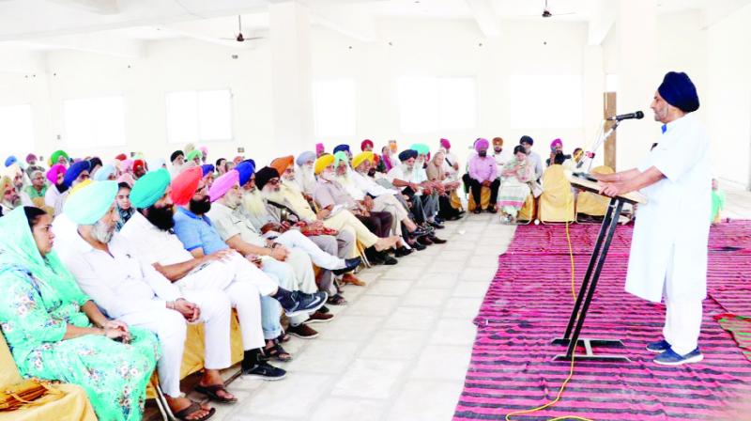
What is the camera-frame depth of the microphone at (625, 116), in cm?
304.5
